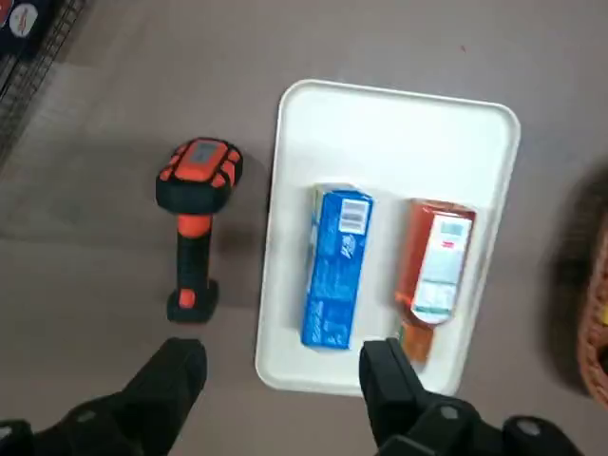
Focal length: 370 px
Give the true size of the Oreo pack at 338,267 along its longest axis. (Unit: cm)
18.0 cm end to end.
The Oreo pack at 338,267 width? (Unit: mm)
The Oreo pack at 338,267: about 54 mm.
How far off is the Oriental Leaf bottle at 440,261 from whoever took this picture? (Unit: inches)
Roughly 15.0 in from the viewpoint.
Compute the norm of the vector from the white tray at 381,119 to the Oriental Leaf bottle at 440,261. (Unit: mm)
It's about 167 mm.
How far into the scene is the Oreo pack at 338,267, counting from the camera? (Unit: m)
Somewhere near 0.388 m.
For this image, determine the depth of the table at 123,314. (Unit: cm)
Around 46.2 cm.
